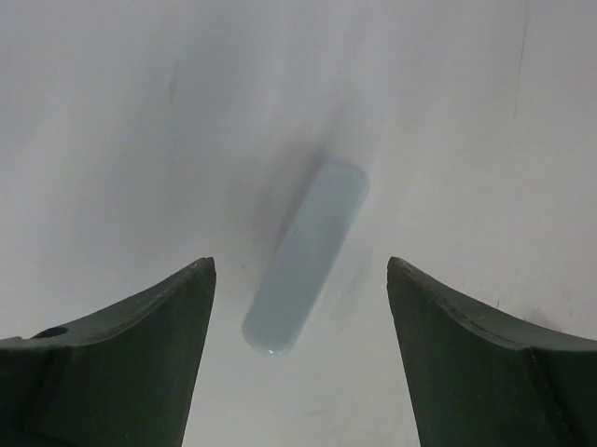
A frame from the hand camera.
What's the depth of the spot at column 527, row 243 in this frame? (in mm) 207 mm
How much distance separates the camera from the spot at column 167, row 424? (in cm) 9.9 cm
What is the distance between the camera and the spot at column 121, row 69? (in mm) 239 mm
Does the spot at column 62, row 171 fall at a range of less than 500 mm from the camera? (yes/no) yes
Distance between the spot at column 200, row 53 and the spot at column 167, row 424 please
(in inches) 8.4 in
